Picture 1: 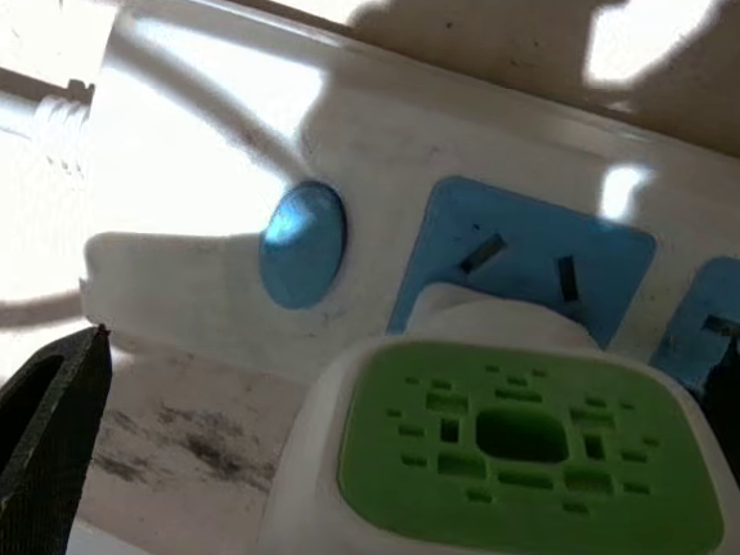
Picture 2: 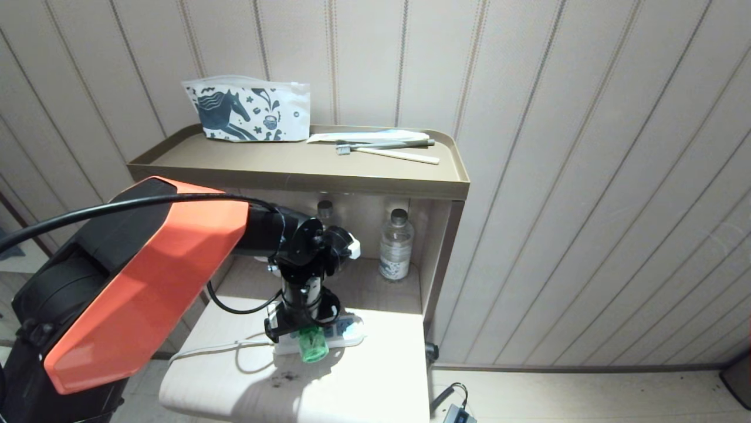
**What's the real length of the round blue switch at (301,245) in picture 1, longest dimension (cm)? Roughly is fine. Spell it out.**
two centimetres

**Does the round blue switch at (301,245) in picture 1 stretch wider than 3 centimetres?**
no

